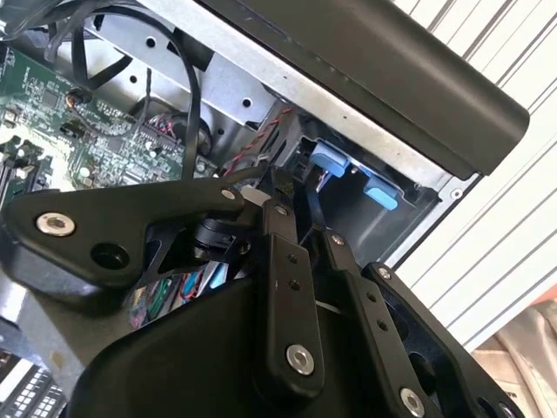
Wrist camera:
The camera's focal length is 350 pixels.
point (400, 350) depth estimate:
7.8 cm
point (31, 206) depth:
6.7 cm
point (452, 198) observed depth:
15.0 cm
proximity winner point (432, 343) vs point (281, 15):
point (432, 343)
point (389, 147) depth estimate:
14.1 cm
